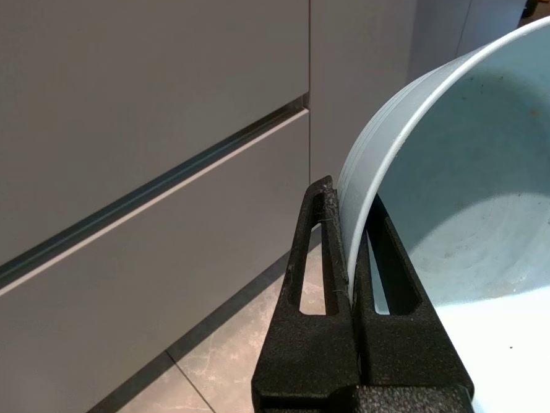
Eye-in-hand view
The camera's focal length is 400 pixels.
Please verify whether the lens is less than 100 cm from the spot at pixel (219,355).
Yep
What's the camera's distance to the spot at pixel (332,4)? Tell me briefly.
About 56.7 cm.
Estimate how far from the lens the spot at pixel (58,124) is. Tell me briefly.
Close to 39.3 cm.
